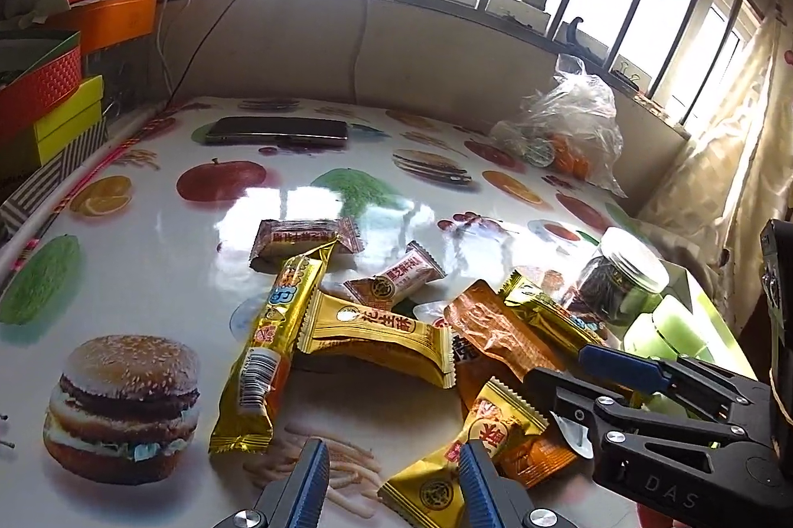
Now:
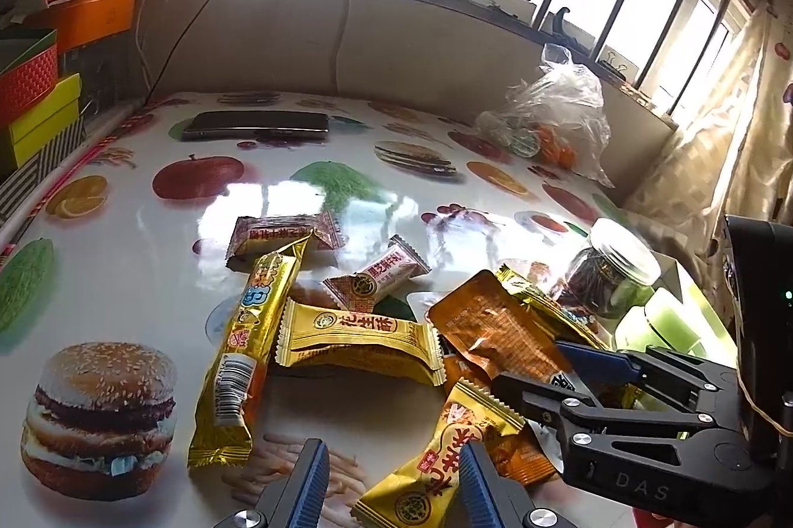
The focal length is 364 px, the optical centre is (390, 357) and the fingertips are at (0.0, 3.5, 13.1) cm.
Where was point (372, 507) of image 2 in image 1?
[399, 490]
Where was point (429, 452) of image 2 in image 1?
[456, 443]
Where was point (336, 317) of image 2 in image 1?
[358, 311]
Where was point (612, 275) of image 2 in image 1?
[622, 282]
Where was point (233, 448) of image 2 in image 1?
[254, 436]
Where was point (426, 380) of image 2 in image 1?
[437, 382]
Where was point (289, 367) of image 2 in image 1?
[310, 355]
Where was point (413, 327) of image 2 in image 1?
[430, 329]
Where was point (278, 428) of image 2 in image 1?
[299, 419]
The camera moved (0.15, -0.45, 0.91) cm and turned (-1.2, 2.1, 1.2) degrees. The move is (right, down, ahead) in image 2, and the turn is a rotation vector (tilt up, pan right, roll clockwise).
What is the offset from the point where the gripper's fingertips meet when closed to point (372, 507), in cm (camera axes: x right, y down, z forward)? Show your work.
Same point in image 1: (399, 490)
Lens distortion: too large to triangulate
Estimated depth ≈ 13.9 cm
Right of the camera ≈ -0.7 cm
Down from the camera ≈ 6.1 cm
Offset = (right, down, depth) - fingertips = (-0.7, 6.1, 13.9) - (0.0, 3.5, 13.1) = (-0.7, 2.6, 0.8) cm
Would the fingertips close on that exact spot? no
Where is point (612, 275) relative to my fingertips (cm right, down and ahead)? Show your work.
Same point in image 1: (622, 282)
Lens distortion: too large to triangulate
Estimated depth ≈ 24.1 cm
Right of the camera ≈ 17.4 cm
Down from the camera ≈ -6.4 cm
Offset = (right, down, depth) - fingertips = (17.4, -6.4, 24.1) - (0.0, 3.5, 13.1) = (17.4, -9.9, 11.0) cm
Would the fingertips close on that exact spot? no
